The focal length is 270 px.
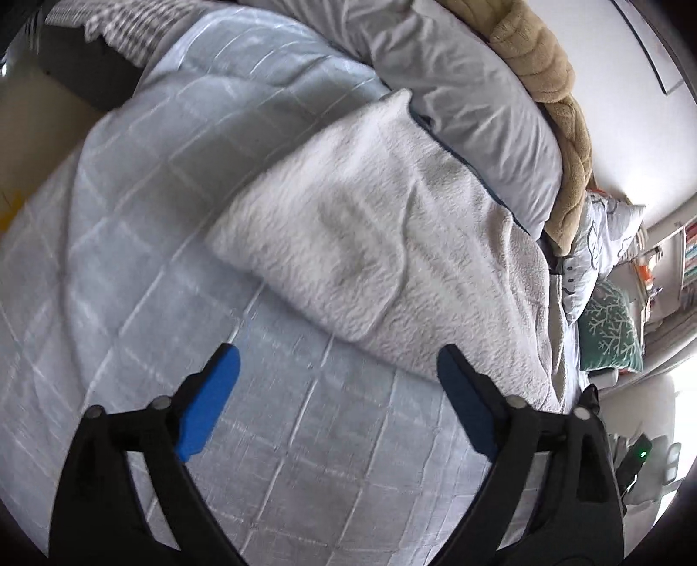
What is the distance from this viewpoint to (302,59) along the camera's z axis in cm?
29.3

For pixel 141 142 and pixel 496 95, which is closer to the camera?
pixel 141 142

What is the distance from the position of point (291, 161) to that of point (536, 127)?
48.5cm

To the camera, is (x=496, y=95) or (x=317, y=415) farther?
(x=496, y=95)

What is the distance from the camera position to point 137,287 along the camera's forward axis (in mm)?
147

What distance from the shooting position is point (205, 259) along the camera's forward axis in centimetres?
17.8

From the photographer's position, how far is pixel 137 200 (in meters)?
0.163

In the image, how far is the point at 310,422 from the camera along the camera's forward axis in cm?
16.2

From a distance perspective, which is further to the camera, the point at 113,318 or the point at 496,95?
the point at 496,95

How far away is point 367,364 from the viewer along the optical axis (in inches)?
7.87

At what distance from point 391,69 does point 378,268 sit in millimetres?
403

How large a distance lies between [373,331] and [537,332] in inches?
13.13

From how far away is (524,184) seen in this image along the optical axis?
1.266 ft

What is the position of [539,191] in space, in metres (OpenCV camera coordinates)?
(0.386, -0.166, 0.385)

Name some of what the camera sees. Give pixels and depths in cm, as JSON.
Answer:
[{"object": "large cream fleece garment", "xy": [392, 244], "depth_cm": 22.1}, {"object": "grey pillow", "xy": [471, 96], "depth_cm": 33.5}, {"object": "pale blue quilted bedspread", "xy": [131, 283], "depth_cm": 14.5}]

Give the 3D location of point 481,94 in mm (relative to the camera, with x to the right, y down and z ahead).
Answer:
(245, -312, 327)

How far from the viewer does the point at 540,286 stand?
1.157ft

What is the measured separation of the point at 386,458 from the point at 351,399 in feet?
0.205
